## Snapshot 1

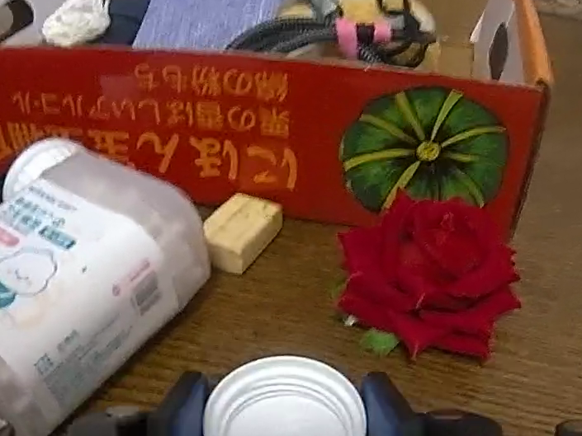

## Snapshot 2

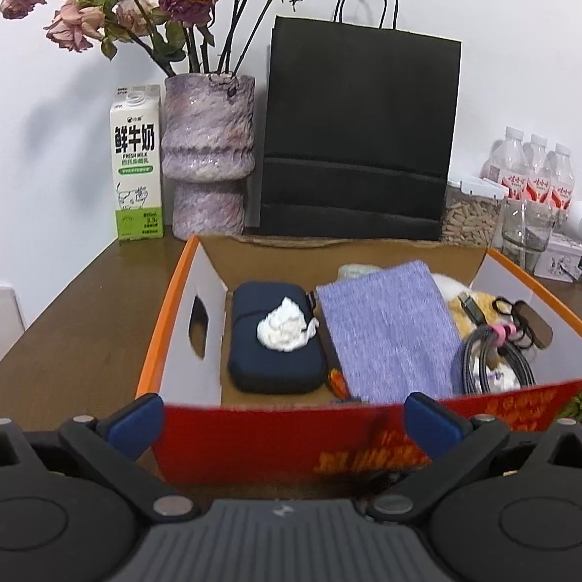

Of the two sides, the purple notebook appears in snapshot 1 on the left.
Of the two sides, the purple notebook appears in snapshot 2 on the right.
